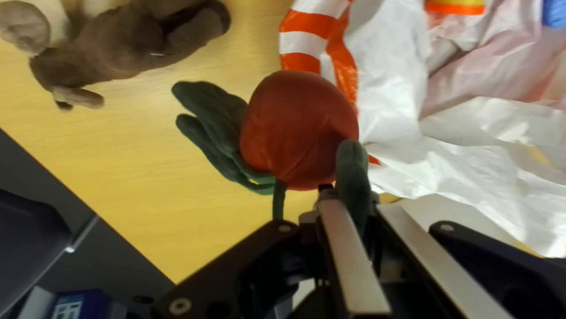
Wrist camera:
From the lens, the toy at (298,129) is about 16 cm away.
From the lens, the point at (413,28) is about 25 cm away.
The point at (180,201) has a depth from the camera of 59 cm.
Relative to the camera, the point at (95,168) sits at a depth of 52 cm.
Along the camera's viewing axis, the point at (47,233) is 72 cm out.
